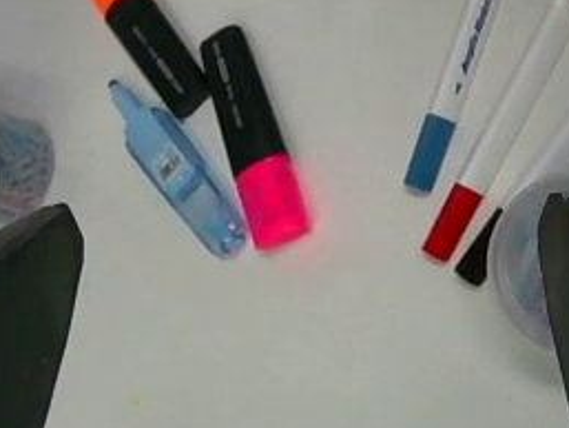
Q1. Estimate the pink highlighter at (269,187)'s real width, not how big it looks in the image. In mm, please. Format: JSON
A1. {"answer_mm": 26}

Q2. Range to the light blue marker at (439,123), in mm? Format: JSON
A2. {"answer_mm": 348}

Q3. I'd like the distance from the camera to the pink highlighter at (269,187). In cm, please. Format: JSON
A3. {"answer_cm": 36.9}

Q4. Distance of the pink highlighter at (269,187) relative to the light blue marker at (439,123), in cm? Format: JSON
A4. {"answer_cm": 7.7}

